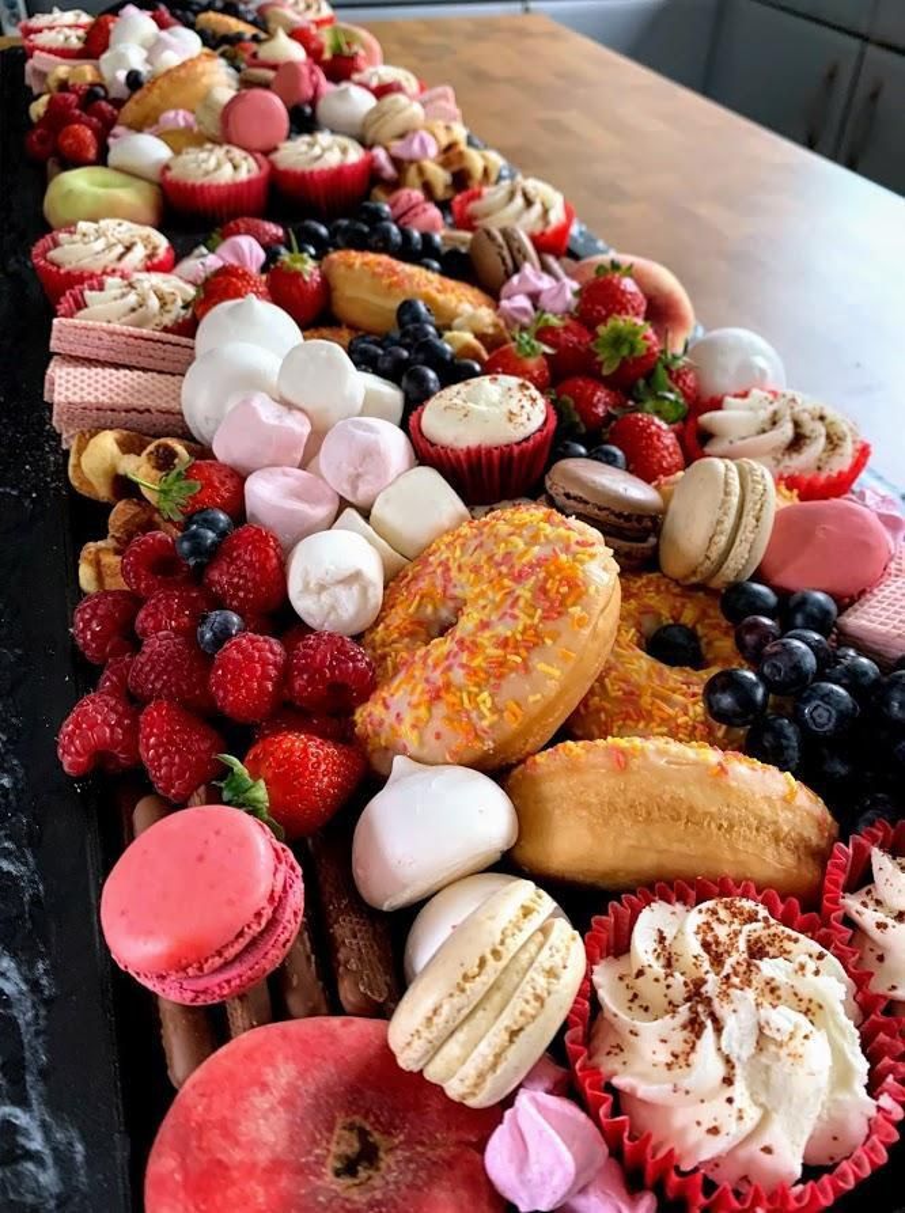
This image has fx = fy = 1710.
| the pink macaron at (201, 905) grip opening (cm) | 4 |
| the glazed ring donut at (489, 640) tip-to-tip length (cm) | 8 |
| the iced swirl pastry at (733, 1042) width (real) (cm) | 6 |
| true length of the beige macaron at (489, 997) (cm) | 4 |
